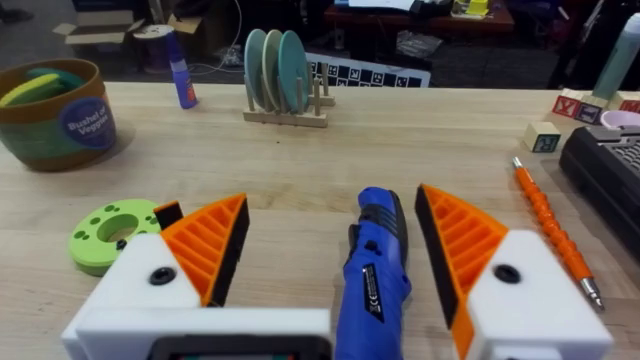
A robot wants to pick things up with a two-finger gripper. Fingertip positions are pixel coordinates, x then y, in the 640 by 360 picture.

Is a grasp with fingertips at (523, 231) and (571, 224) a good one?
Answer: Yes

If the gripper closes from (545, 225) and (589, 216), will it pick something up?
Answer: No

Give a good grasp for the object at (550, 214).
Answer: [[525, 217], [558, 218]]

